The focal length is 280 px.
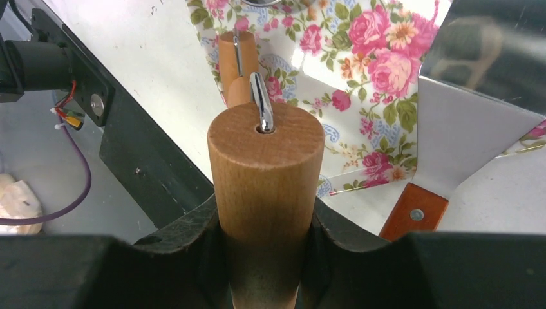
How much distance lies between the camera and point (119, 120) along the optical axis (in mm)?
374

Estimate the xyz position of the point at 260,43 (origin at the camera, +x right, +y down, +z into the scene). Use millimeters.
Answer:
(-9, -92, 231)

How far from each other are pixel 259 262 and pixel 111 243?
0.203 ft

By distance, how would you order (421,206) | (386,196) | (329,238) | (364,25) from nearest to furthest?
(329,238) < (421,206) < (364,25) < (386,196)

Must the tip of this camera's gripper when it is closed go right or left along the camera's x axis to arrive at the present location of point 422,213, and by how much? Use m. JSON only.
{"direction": "right", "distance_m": 0.086}

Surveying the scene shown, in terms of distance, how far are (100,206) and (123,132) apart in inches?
6.72

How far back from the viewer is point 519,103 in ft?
0.503

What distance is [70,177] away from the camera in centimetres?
49.9

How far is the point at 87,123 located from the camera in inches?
16.52

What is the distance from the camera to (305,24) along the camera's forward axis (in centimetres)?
20.7

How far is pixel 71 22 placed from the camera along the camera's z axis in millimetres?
381

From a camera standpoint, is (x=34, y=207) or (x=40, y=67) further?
(x=34, y=207)

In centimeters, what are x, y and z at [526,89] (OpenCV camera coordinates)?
(14.0, -3.5, 15.1)

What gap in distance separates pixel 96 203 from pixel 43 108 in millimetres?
199

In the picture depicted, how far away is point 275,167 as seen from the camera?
7.1cm

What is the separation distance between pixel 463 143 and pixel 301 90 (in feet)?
0.381

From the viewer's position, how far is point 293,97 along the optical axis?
8.95 inches

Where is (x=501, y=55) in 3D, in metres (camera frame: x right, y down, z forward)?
(0.128, -0.054, 0.152)

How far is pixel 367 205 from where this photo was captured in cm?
22.0

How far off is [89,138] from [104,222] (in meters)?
0.145

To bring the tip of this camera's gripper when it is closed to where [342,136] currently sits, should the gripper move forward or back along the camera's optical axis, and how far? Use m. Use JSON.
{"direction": "forward", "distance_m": 0.065}

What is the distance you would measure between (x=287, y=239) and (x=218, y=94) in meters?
0.213

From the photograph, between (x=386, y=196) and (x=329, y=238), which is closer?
(x=329, y=238)

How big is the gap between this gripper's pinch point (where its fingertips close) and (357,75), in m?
0.108

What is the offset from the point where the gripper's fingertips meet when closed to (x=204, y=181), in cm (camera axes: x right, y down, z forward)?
(-7.2, 1.2, 16.5)

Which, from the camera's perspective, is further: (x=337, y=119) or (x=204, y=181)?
(x=204, y=181)

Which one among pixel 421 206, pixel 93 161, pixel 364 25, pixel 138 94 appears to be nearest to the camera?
pixel 421 206
